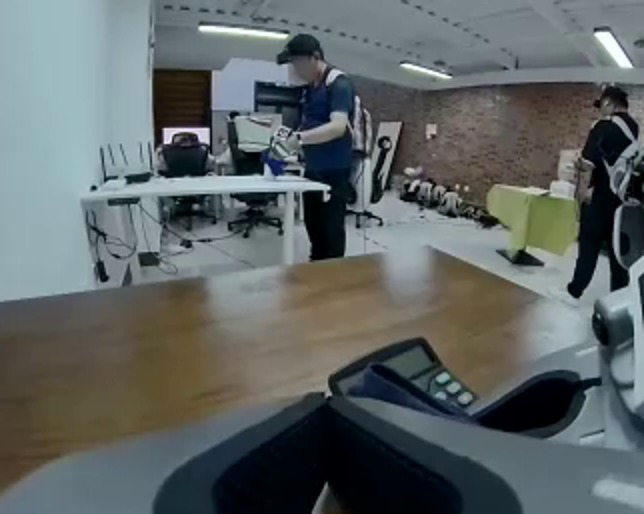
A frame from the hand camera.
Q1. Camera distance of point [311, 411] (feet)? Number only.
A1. 0.3

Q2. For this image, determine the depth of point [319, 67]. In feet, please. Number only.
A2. 5.3

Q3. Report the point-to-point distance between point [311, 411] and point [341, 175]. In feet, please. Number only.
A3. 6.1

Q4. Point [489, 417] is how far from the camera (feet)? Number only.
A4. 0.5

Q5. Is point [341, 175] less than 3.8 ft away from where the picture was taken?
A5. Nope

